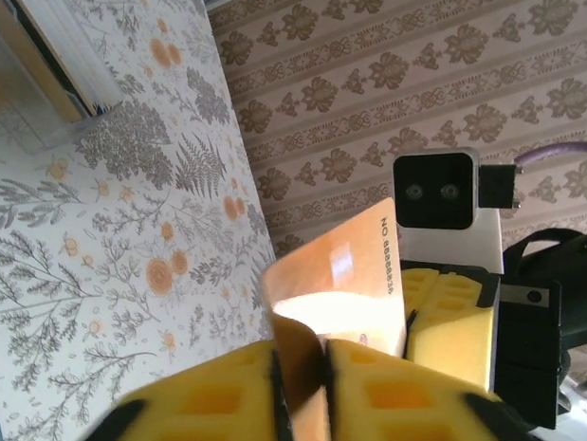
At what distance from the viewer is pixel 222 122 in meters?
0.639

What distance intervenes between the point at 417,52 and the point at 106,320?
643mm

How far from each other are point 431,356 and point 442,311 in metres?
0.018

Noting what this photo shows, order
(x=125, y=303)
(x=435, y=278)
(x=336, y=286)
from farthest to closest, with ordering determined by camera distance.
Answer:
1. (x=125, y=303)
2. (x=435, y=278)
3. (x=336, y=286)

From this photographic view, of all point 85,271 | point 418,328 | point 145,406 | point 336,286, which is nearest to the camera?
point 145,406

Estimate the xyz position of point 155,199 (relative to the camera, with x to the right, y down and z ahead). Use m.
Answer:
(-0.154, -0.023, 0.411)

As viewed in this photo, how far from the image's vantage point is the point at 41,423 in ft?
0.793

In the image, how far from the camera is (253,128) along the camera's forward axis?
29.76 inches

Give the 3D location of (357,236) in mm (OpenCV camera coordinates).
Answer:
(17, 4, 99)

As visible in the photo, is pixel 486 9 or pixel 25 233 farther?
pixel 486 9

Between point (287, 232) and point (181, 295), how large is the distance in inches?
14.67

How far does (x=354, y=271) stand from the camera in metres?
0.098

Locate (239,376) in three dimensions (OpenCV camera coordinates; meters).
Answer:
(-0.010, 0.030, 0.071)

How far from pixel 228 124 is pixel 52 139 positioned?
1.254ft

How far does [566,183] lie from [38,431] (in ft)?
2.489

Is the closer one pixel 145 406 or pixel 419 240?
pixel 145 406

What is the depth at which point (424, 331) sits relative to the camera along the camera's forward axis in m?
0.125

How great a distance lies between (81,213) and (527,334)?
328 millimetres

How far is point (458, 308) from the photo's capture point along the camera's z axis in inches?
5.36

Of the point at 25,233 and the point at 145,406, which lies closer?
the point at 145,406

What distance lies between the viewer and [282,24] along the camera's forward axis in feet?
2.342

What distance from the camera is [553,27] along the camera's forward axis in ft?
1.955

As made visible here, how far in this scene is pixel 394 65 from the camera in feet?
2.200
